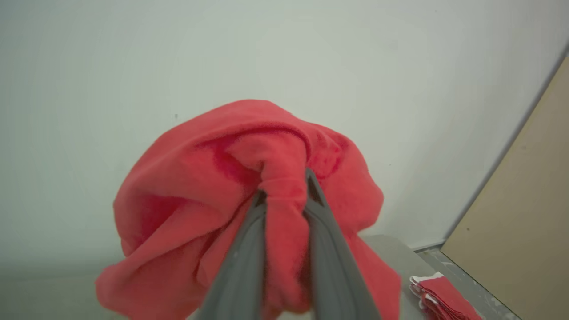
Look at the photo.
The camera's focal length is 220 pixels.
Query: As seen in the photo, which lies farther from the camera: the spot at pixel x=462, y=87 or the spot at pixel x=50, y=208? Answer in a sentence.
Result: The spot at pixel x=462, y=87, it's more distant.
Query: what is distance between the spot at pixel x=462, y=87 and the spot at pixel x=469, y=235
(in centimeters) Tell me briefly.
Result: About 86.4 cm apart.
Query: How far into the scene is the spot at pixel x=469, y=235, counting from the camera (centimeters)? Tell me briefly.
Result: About 113.6 cm.
Query: what is distance of the spot at pixel x=418, y=54 to the camera
(in centimeters) Tell me briefly.
Result: Approximately 57.8 cm.
Query: does the spot at pixel x=434, y=90 sit closer to the lens than the spot at pixel x=116, y=54 does
Result: no
Query: The spot at pixel x=121, y=98 — depth (centimeters)? Answer in a sentence.
Result: Its depth is about 34.8 cm.
